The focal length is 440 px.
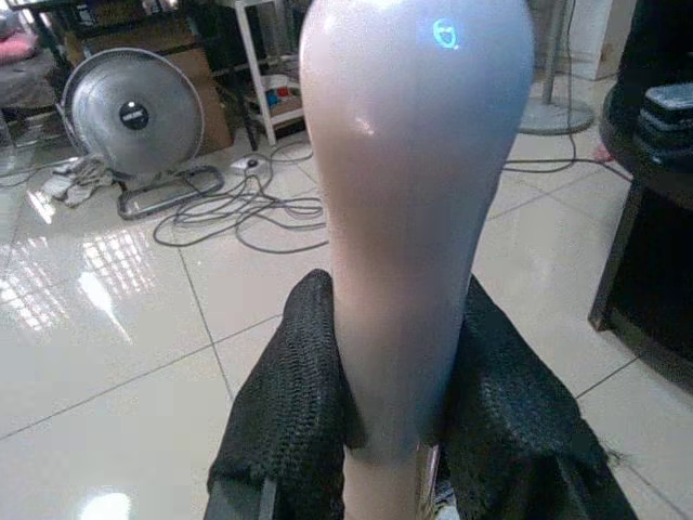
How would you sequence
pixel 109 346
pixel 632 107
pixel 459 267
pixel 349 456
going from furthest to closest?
pixel 109 346 → pixel 632 107 → pixel 349 456 → pixel 459 267

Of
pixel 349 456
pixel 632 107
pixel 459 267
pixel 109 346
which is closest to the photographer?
pixel 459 267

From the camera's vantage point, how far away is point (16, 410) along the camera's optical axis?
3.014 ft

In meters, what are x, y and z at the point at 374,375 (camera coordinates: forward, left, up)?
(0.065, -0.003, -0.017)

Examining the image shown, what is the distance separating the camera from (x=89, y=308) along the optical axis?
3.754 feet

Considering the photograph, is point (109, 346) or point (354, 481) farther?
point (109, 346)

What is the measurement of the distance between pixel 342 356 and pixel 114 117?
5.190 feet

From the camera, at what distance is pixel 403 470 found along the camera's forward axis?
0.266 ft

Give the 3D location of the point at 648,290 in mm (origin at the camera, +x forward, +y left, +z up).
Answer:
(838, -568, -58)

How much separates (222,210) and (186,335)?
0.535m

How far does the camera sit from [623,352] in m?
0.854

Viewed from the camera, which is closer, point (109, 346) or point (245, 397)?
point (245, 397)

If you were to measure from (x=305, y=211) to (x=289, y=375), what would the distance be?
1.323 m

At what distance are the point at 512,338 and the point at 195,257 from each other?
1.280 metres

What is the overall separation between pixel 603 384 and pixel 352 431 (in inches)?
35.07

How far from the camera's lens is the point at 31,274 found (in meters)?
1.300

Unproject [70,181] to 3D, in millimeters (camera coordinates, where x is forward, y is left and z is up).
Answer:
(1641, 1052, 297)

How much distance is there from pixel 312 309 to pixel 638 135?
871 mm

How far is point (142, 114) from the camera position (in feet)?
4.576

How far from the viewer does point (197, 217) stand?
4.688ft

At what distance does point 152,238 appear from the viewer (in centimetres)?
136.7

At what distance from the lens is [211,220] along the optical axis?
140.0 centimetres

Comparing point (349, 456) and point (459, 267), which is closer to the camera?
point (459, 267)
